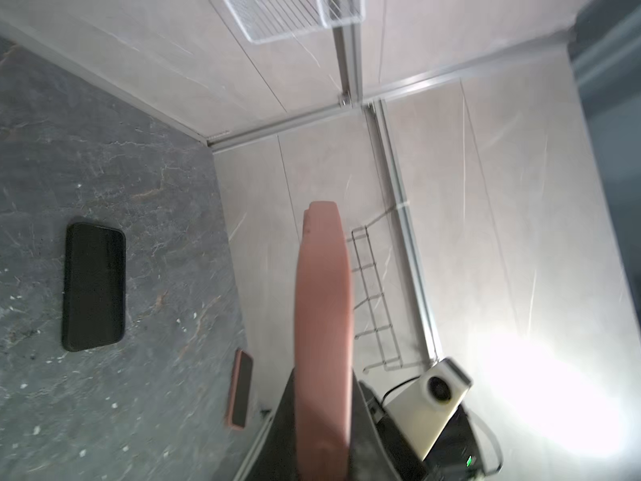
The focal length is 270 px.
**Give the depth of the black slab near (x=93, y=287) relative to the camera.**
14.2 inches.

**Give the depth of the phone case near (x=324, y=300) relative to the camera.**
2.3 inches.

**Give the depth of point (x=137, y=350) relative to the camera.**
16.3 inches.

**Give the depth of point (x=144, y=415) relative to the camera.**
16.1 inches.

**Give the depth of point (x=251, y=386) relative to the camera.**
27.7 inches.

